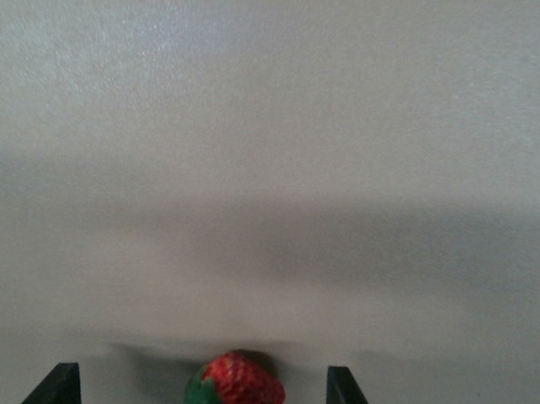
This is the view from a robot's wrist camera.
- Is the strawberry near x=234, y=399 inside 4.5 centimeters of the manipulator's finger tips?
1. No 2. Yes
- 2
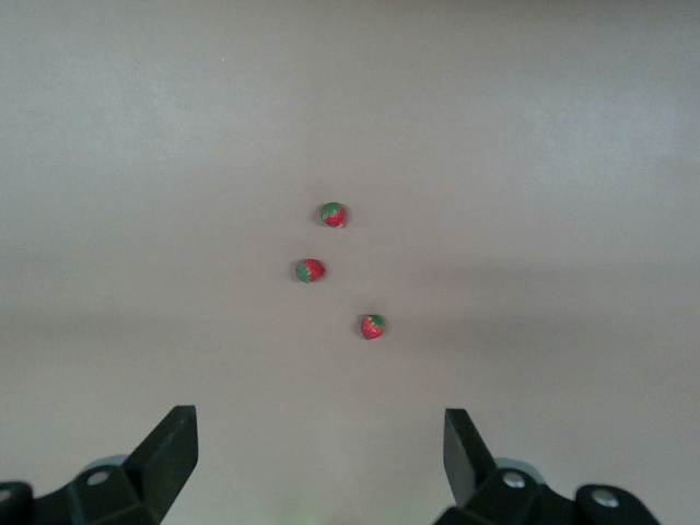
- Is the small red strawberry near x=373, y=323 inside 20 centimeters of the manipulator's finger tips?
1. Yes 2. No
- 2
